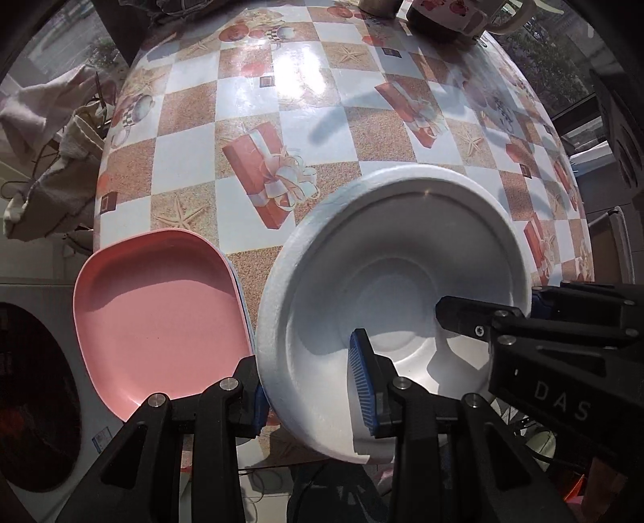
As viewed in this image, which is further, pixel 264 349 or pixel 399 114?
pixel 399 114

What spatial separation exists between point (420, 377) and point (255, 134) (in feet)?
0.74

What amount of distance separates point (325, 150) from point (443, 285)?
0.15m

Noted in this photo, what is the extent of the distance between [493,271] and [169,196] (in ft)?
0.79

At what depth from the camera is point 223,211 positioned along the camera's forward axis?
18.6 centimetres

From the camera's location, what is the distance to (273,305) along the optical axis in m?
0.07

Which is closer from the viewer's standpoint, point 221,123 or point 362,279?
point 362,279

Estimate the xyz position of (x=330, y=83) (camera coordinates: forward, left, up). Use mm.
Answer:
(201, -15, 198)

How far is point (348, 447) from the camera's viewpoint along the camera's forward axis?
8.5 cm

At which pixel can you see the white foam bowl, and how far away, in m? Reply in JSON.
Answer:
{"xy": [386, 290], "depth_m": 0.128}

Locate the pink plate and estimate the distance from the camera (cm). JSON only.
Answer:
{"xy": [160, 314], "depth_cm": 16.4}

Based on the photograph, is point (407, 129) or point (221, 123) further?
point (407, 129)

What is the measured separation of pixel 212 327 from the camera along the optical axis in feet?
0.55

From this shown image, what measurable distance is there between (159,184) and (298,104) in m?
0.15

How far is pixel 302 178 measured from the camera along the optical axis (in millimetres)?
194

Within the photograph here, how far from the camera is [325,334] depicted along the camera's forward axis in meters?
0.12

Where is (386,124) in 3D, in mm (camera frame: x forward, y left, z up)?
(205, -69, 148)

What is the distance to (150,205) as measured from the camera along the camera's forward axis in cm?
17.5

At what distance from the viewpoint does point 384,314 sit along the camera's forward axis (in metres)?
0.13
